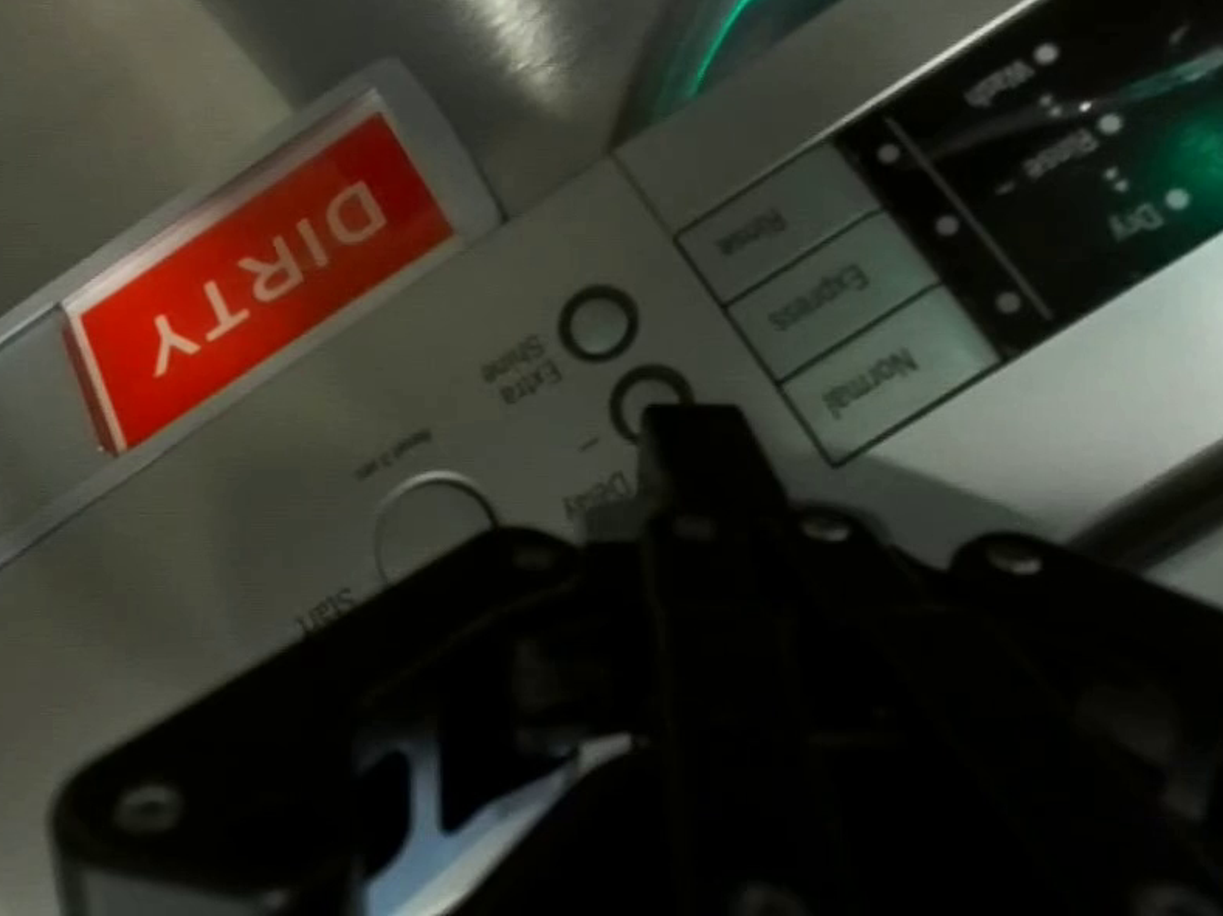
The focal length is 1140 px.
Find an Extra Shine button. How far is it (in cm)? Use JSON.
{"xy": [600, 324], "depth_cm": 18.5}
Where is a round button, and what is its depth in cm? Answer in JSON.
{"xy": [642, 388], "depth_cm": 18.0}
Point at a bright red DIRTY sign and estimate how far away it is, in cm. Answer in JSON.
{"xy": [265, 282], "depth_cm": 22.0}
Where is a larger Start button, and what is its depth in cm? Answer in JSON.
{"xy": [427, 521], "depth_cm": 18.5}
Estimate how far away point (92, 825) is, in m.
0.08
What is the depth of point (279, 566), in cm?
19.1
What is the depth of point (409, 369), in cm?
19.4
